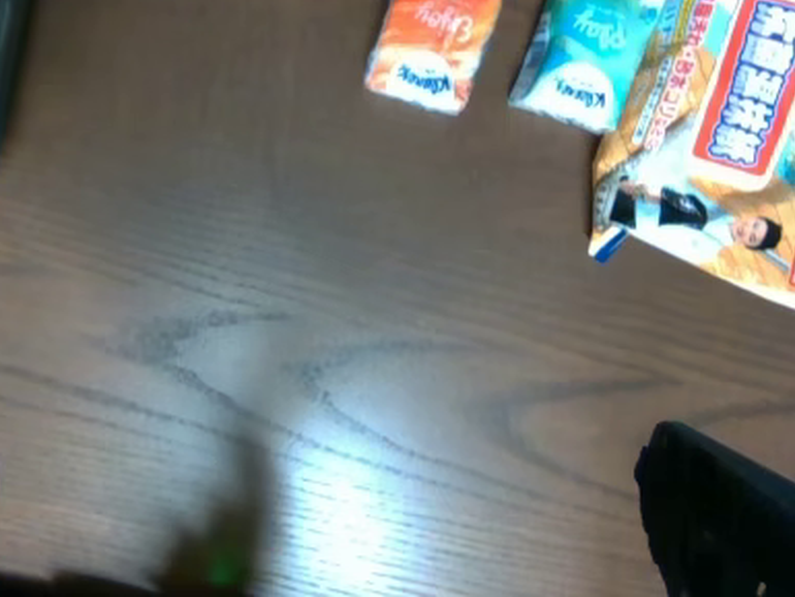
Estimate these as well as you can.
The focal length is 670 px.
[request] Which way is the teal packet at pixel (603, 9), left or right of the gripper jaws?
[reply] right
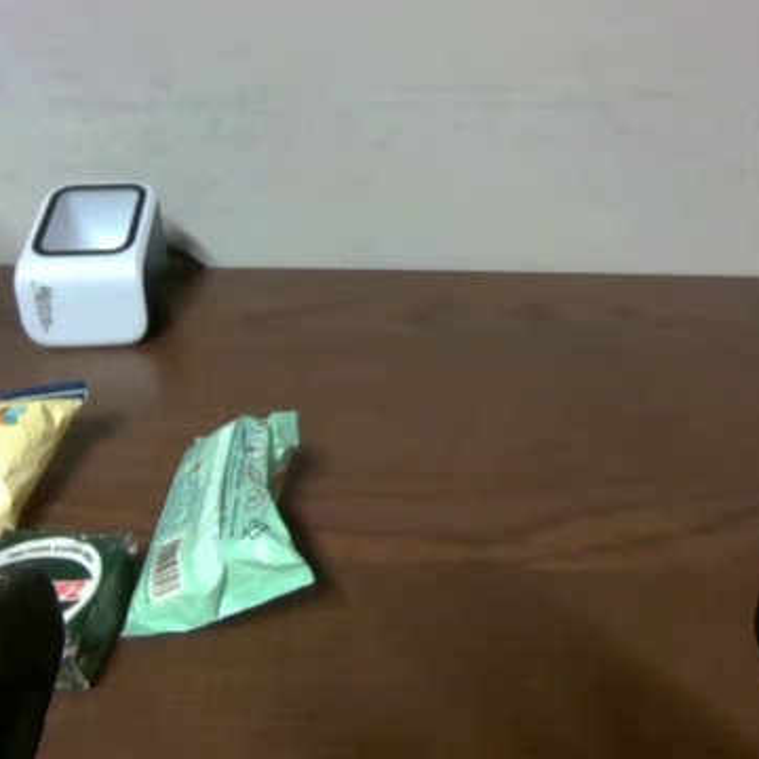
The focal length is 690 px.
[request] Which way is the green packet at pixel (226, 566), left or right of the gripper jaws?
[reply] left
